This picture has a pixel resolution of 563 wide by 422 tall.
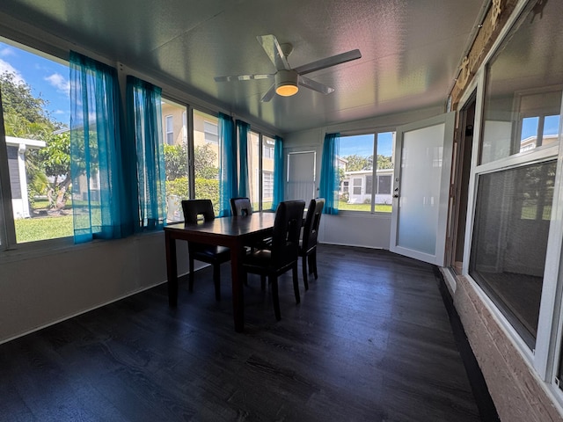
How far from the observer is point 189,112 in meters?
3.11

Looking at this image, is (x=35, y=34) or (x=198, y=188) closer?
(x=35, y=34)

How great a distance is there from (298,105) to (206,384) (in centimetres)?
344

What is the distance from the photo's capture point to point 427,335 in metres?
1.72

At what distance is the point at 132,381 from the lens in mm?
1303

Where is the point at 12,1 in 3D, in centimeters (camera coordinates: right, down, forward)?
(-180, -140, 152)

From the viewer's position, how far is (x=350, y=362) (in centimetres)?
145

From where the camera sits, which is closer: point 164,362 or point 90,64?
point 164,362

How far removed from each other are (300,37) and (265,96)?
0.64m

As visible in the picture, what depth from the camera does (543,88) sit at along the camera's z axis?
102 centimetres

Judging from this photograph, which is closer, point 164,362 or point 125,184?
point 164,362

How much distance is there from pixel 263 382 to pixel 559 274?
4.60ft

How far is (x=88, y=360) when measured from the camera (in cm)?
147

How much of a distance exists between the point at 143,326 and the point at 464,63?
12.5 feet

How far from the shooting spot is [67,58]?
1.96 metres

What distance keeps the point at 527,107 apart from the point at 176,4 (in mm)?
2195

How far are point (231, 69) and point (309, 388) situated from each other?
2844 mm

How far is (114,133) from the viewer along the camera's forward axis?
217 centimetres

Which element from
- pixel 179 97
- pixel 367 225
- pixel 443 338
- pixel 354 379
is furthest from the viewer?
pixel 367 225

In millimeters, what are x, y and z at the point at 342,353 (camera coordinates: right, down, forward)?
(411, 961, 1528)

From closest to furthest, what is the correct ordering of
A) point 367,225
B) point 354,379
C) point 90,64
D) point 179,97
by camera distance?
point 354,379
point 90,64
point 179,97
point 367,225

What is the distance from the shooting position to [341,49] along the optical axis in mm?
2086

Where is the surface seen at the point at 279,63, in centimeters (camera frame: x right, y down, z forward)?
(-2, -123, 189)
